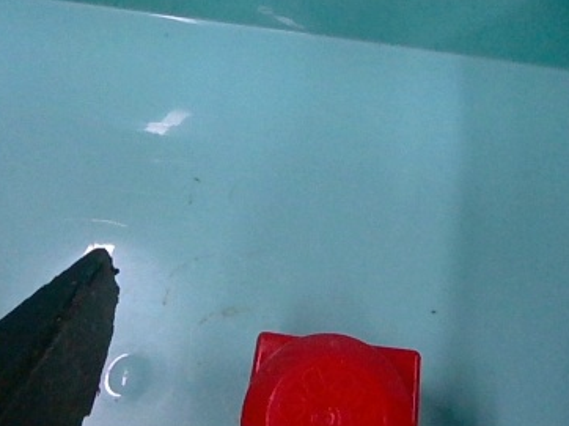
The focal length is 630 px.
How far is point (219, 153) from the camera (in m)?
0.180
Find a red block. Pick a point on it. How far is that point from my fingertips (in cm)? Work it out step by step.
Where the fingertips would meet: at (374, 276), depth ≈ 10.1 cm
Red block: at (326, 417), depth ≈ 9.3 cm
Forward = object depth - fingertip depth = 9.3 - 10.1 = -0.8 cm
Right of the fingertips ≈ -0.8 cm
Down from the fingertips ≈ 1.9 cm
Straight-line distance = √(forward² + right² + down²) = √((-0.8)² + (-0.8)² + 1.9²) = 2.2 cm
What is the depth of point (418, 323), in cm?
15.4
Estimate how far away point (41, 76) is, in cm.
19.5
